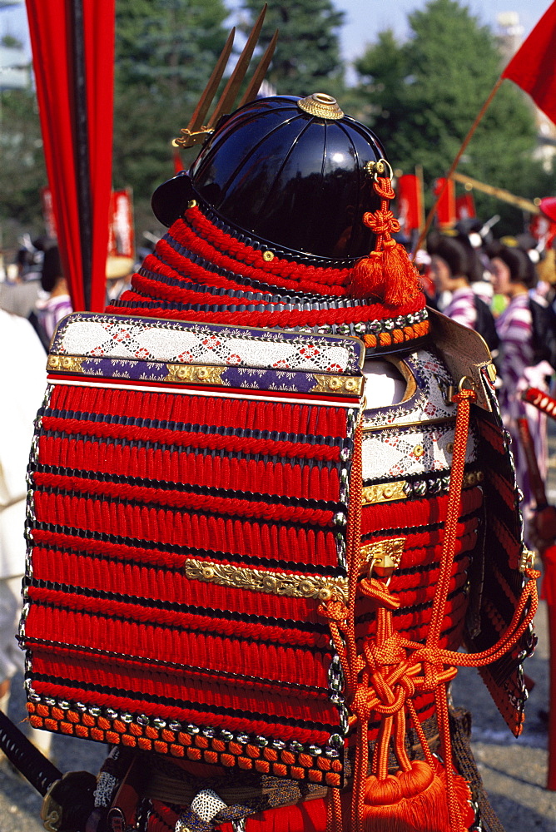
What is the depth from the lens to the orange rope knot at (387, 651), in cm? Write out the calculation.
Edge pixels: (366, 664), (405, 649)
Physical size parallel to the image plane ≈ 7.1 cm
Size in the image = √((405 - 366)² + (664 - 649)²) = 42 px
Focal length ≈ 840 px
Depth = focal length × physical size / size in the image = 840 × 7.1 / 42 = 142.0 cm
